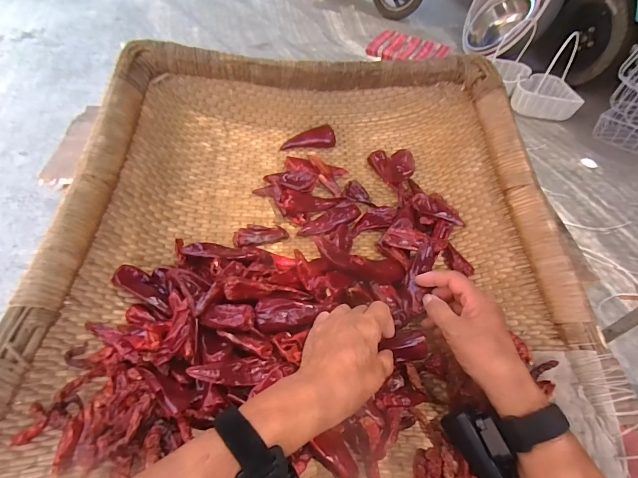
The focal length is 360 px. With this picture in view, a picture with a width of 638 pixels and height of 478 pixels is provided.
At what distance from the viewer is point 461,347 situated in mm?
345

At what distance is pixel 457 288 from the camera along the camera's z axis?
380 mm

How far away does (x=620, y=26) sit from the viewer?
1.67 m

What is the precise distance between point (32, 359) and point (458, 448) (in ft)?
1.35

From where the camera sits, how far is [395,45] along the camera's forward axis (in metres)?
1.47

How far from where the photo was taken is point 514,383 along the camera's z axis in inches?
12.60

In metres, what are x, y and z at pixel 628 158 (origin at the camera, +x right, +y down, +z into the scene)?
(1.426, -0.373, 1.650)

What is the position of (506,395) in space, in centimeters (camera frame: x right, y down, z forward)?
(16.6, 13.9, 31.8)

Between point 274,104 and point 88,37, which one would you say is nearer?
point 274,104

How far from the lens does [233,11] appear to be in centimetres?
231.3

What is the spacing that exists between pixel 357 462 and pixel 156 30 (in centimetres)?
243.2

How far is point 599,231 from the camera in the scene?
1271mm

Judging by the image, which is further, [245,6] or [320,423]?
[245,6]

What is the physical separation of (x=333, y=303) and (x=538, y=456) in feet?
0.74

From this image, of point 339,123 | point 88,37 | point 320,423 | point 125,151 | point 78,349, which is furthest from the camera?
point 88,37

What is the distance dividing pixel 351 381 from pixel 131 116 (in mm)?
444

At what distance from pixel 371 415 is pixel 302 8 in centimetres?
276.2

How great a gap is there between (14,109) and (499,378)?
1919 mm

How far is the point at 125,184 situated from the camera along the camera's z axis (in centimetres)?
47.0

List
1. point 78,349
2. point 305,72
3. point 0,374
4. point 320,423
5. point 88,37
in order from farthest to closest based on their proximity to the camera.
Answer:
point 88,37
point 305,72
point 78,349
point 0,374
point 320,423

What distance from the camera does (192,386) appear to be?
0.36 meters

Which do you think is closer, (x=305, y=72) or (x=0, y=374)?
(x=0, y=374)

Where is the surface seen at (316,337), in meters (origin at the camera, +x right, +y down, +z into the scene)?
(-0.003, 0.094, 0.341)
